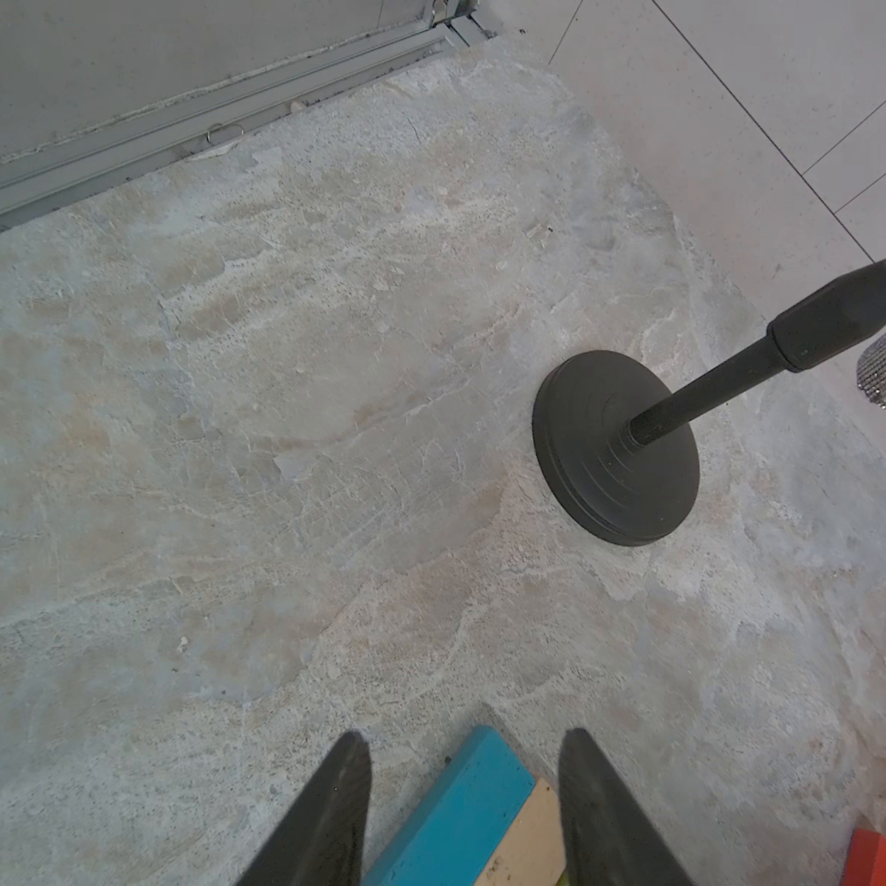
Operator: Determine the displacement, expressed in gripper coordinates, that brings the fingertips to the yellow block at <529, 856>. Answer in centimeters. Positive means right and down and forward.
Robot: +2.4, +12.7, +4.5
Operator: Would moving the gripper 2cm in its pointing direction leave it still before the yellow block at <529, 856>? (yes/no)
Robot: yes
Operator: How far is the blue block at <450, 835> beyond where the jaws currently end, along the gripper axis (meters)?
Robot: 0.045
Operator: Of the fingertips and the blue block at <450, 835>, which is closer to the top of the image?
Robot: the fingertips
